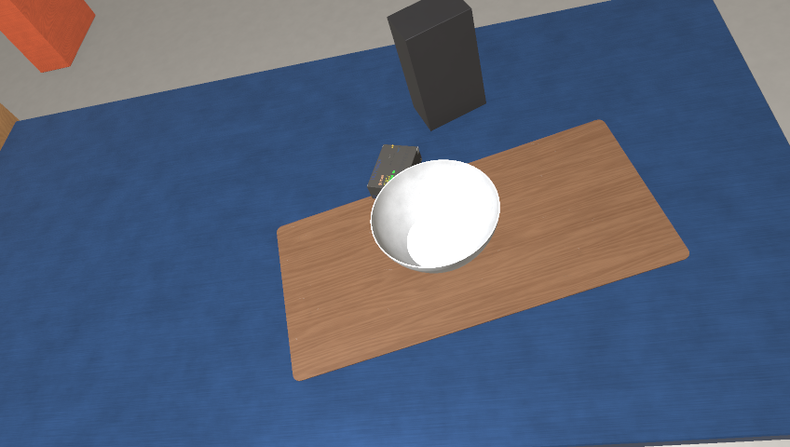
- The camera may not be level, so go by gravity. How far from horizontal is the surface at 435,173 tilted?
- 69 deg
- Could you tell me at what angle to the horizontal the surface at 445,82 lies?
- 90 deg
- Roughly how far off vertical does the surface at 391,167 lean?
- 90 deg
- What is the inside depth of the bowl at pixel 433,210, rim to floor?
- 8.6 centimeters
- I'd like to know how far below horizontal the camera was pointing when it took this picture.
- 53 deg
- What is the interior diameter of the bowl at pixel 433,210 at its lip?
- 21.2 centimeters
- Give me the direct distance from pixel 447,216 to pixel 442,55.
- 29.4 centimeters
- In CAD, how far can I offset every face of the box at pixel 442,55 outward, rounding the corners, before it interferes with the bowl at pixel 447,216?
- 16.1 centimeters
